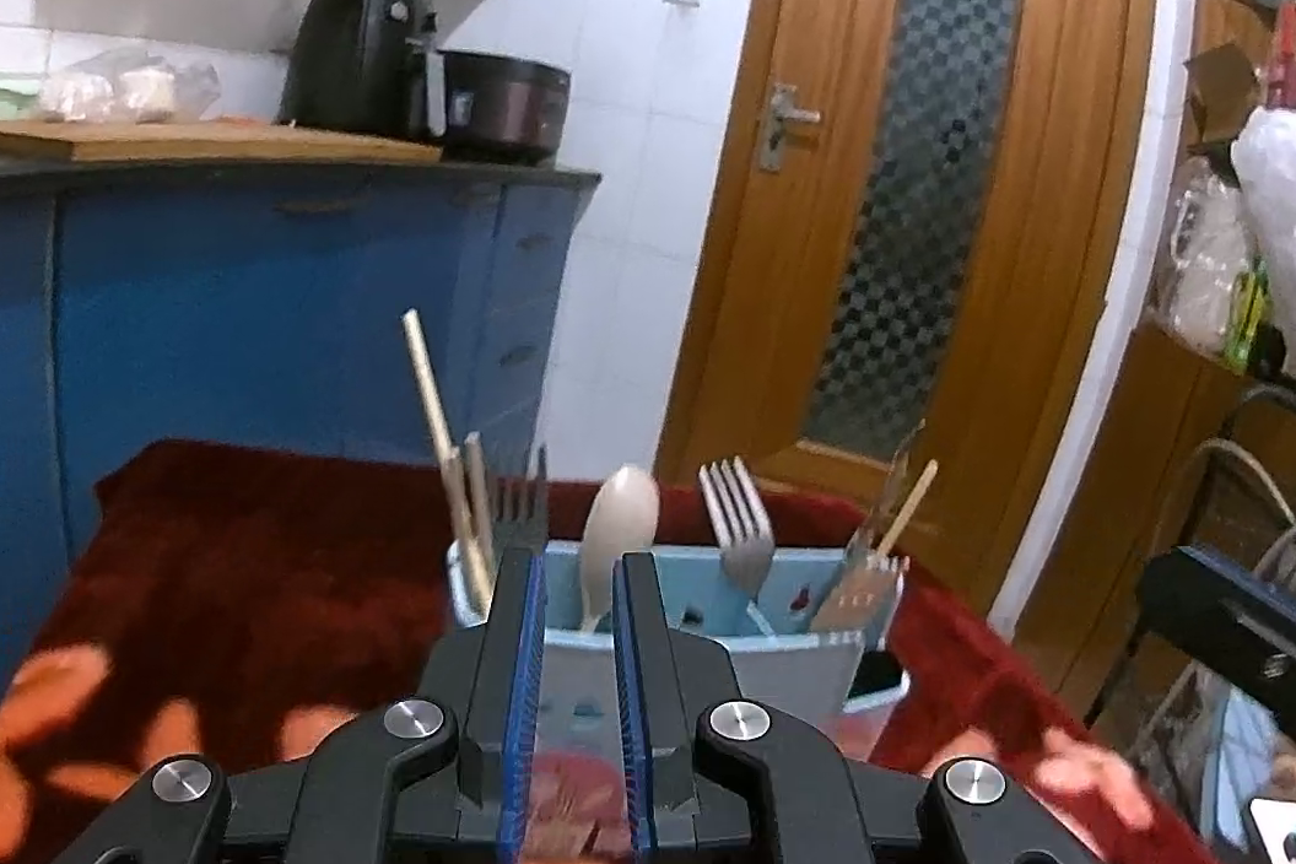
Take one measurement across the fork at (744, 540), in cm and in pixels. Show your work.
True span ≈ 5.8 cm
Opposite edges: (722, 461), (759, 591)
Span in the image = sqrt((759 - 722)^2 + (591 - 461)^2) = 135 px
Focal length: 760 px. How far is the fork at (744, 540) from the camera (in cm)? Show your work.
Depth = focal length * true span / span in the image = 760 * 5.8 / 135 = 32.7 cm
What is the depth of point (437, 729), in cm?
7.7
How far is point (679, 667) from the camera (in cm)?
8.9
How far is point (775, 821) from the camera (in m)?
0.062
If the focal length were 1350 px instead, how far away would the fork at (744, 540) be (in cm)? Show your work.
Depth = focal length * true span / span in the image = 1350 * 5.8 / 135 = 58.0 cm
